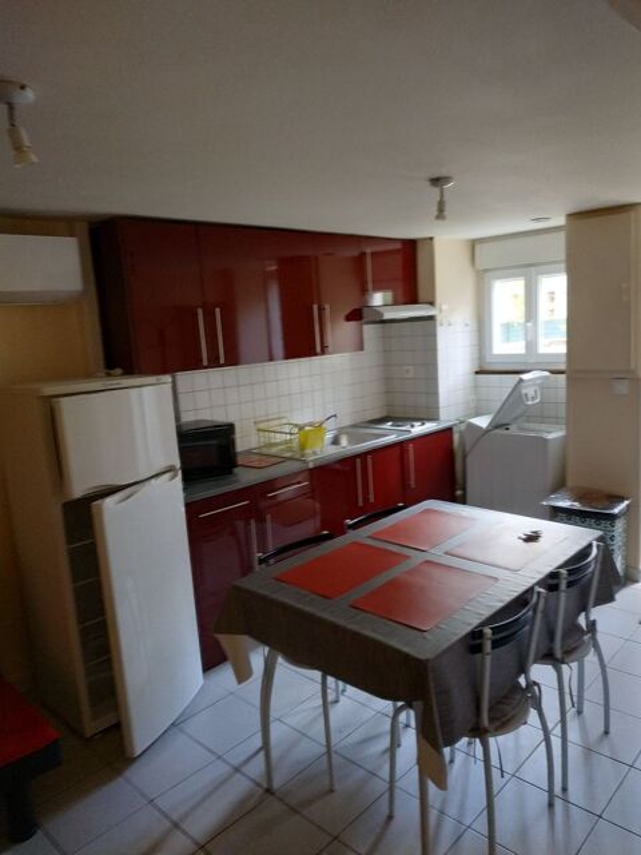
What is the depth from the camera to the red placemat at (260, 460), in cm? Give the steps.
Edge pixels: (237, 456), (283, 462)
Real span across the line of sight ≈ 26.1 cm
Span in pixels = sqrt((283 - 237)^2 + (462 - 456)^2) = 46 px
Focal length ≈ 590 px
Depth = focal length * real span / span in pixels = 590 * 26.1 / 46 = 334.8 cm
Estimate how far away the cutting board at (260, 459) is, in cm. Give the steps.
Edge pixels: (237, 456), (283, 462)
Real span across the line of sight ≈ 26.0 cm
Span in pixels = sqrt((283 - 237)^2 + (462 - 456)^2) = 46 px
Depth = focal length * real span / span in pixels = 590 * 26.0 / 46 = 333.5 cm
